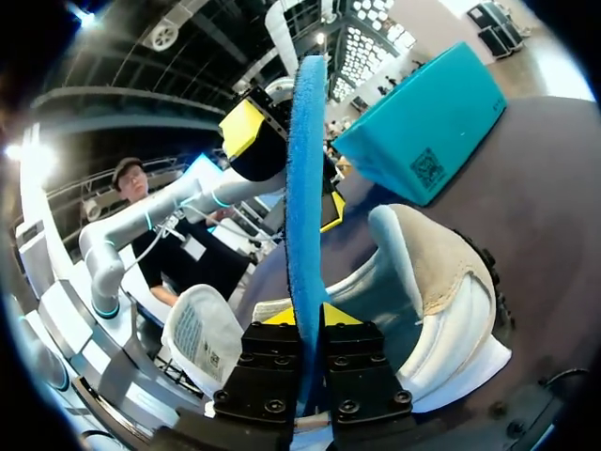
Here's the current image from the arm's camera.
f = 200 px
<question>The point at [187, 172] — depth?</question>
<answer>163.6 cm</answer>
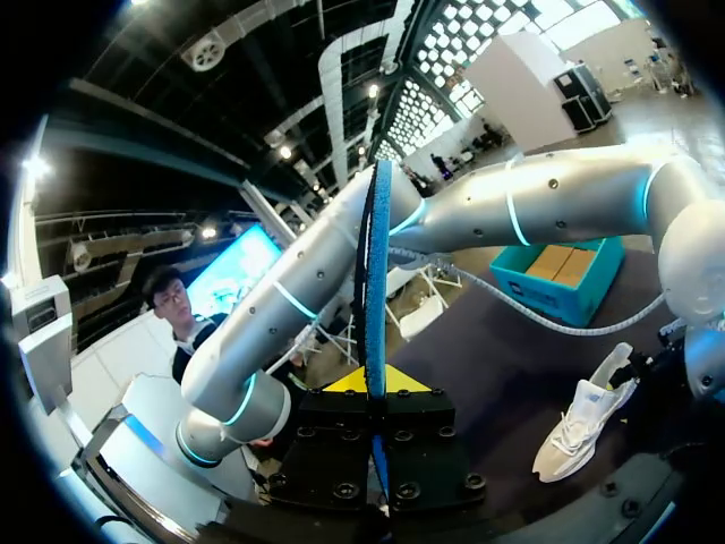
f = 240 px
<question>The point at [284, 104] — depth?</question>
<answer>447.1 cm</answer>
